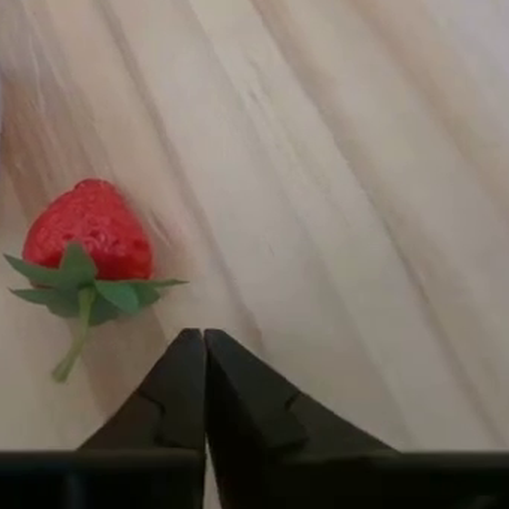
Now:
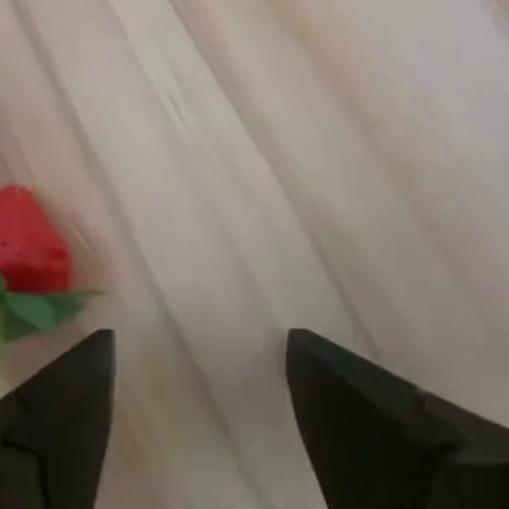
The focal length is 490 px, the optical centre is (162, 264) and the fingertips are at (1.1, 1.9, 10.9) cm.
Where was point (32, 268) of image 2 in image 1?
[118, 258]
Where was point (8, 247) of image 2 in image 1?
[95, 238]
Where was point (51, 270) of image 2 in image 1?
[135, 260]
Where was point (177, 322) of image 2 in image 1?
[249, 311]
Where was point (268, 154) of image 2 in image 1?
[346, 149]
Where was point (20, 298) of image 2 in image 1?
[107, 286]
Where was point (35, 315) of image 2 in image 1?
[121, 301]
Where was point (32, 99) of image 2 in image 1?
[114, 98]
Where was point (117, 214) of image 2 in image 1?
[194, 208]
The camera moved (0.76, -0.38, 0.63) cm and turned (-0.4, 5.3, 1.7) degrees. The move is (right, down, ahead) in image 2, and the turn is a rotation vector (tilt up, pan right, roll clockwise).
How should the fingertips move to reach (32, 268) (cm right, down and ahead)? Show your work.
In image 1: (118, 258)
Lens distortion: small
Corrected for the turn = (118, 258) rotated by (0.4, -5.3, -1.7) degrees = (72, 256)
Disparity in x = 72 - 32 = 40 px
Pixels from centre = 72 - 162 = -90 px
Depth = (focal length × move right - pixels from centre × move ahead) / disparity = (490 × 0.76 - (-90) × 0.63) / 40 = (372.4 - (-56.7)) / 40 = 429.1 / 40 = 10.7 cm
Right of the camera = (x - centre x) × depth / focal length = (32 - 162) × 10.7 / 490 = -2.8 cm
Down from the camera = (y - centre y) × depth / focal length = (268 - 264) × 10.7 / 490 = 0.1 cm
From the fingertips = (right, down, depth) - fingertips = (-2.8, 0.1, 10.7) - (1.1, 1.9, 10.9) = (-3.9, -1.8, -0.2) cm
Between the fingers? maybe
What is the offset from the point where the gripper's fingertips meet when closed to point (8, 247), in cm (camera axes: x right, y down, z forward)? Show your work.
In image 1: (95, 238)
Lens distortion: small
Corrected for the turn = (95, 238) rotated by (0.4, -5.3, -1.7) degrees = (47, 237)
Disparity in x = 47 - 8 = 39 px
Pixels from centre = 47 - 162 = -115 px
Depth = (focal length × move right - pixels from centre × move ahead) / disparity = (490 × 0.76 - (-115) × 0.63) / 39 = (372.4 - (-72.45)) / 39 = 444.85 / 39 = 11.4 cm
Right of the camera = (x - centre x) × depth / focal length = (8 - 162) × 11.4 / 490 = -3.6 cm
Down from the camera = (y - centre y) × depth / focal length = (247 - 264) × 11.4 / 490 = -0.4 cm
From the fingertips = (right, down, depth) - fingertips = (-3.6, -0.4, 11.4) - (1.1, 1.9, 10.9) = (-4.7, -2.3, 0.5) cm
Between the fingers? no
